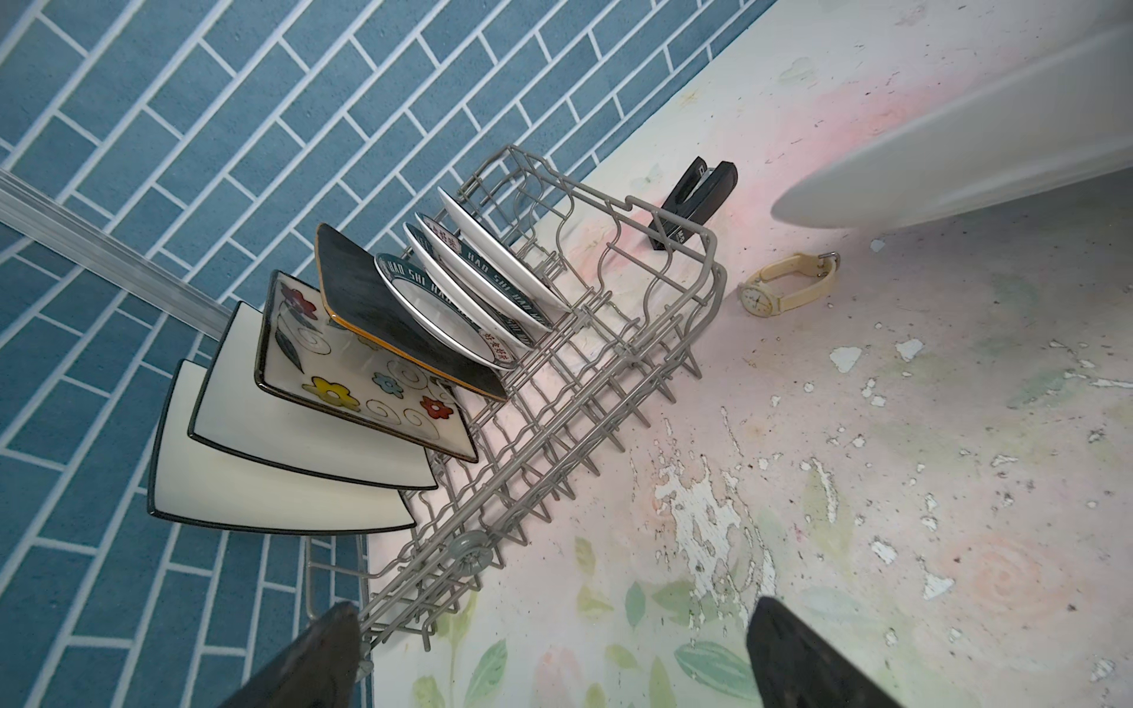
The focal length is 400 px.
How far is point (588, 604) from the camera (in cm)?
29.9
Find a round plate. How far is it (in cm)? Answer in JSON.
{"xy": [411, 284], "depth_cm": 38.8}
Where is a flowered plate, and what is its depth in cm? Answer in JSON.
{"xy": [320, 367], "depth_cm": 34.6}
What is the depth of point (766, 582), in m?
0.247
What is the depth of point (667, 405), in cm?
34.1
